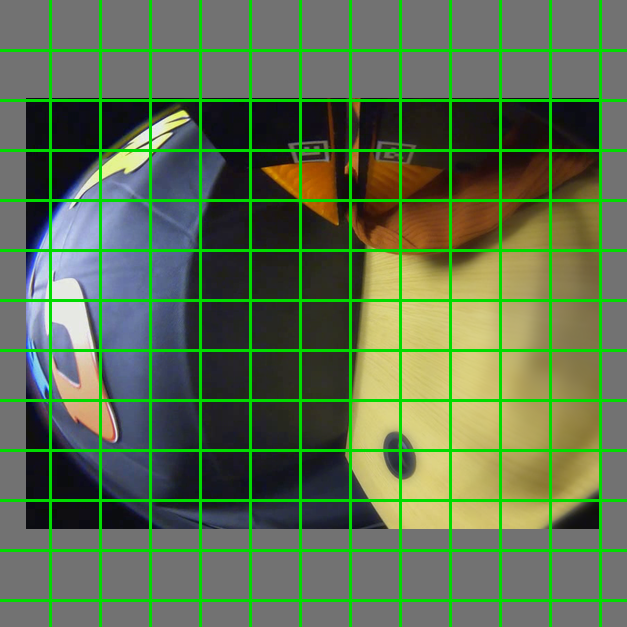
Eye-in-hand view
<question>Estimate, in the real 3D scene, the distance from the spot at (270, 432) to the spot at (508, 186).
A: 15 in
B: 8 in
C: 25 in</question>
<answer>A</answer>
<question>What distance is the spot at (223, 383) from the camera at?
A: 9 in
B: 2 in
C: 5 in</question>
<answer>A</answer>
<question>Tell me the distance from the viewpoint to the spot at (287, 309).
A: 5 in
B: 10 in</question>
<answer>B</answer>
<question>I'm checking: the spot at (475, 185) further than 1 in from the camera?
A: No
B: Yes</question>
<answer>B</answer>
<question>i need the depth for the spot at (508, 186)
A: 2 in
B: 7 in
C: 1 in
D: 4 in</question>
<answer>A</answer>
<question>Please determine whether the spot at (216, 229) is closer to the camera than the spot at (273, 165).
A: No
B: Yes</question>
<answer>A</answer>
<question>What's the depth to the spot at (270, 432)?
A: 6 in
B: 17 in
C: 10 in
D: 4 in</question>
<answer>C</answer>
